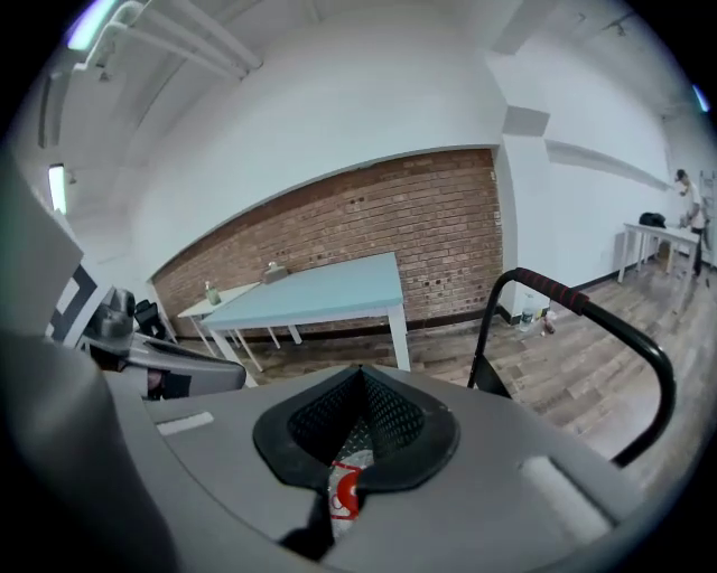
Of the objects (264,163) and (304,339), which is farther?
(304,339)

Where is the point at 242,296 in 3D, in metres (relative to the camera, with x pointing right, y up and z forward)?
(-0.931, -0.103, 1.169)

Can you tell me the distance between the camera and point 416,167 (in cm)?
104.1

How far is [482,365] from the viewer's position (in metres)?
0.457

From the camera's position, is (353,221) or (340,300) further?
(353,221)

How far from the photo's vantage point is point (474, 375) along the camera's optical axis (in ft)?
1.673

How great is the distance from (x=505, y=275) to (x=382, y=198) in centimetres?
102.2

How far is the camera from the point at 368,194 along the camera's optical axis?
3.810ft

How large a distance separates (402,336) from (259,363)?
1.602 metres

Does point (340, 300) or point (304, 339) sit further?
point (304, 339)

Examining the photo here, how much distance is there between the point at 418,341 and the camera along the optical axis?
1.325 metres

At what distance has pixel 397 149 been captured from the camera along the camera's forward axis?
0.920 m

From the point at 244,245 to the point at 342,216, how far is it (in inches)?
40.70

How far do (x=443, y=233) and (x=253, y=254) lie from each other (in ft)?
5.560

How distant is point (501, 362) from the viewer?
0.876 meters

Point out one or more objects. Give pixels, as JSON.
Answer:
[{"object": "jug", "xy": [342, 491]}]

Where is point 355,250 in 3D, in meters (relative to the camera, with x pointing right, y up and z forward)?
(-0.039, 0.262, 1.321)

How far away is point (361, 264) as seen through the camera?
1111 mm
